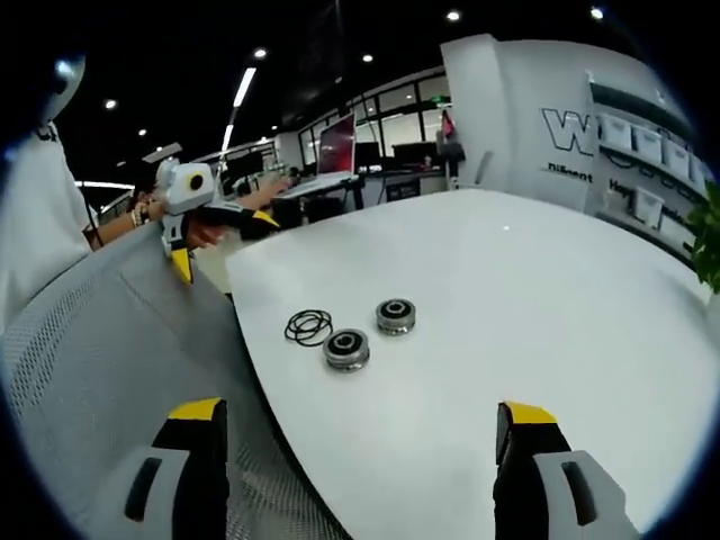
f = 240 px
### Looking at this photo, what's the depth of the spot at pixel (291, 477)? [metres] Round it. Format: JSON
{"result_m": 0.13}

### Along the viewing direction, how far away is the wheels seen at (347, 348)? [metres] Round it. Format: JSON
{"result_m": 0.20}

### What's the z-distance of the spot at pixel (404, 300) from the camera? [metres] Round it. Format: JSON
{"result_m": 0.25}

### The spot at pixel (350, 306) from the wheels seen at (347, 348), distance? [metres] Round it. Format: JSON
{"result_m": 0.09}

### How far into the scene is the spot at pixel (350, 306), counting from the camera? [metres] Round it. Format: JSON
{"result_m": 0.29}

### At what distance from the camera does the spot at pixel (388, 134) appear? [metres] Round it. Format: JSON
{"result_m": 3.07}

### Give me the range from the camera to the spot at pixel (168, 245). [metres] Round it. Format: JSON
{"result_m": 0.21}

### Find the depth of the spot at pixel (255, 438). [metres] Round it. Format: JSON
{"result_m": 0.15}

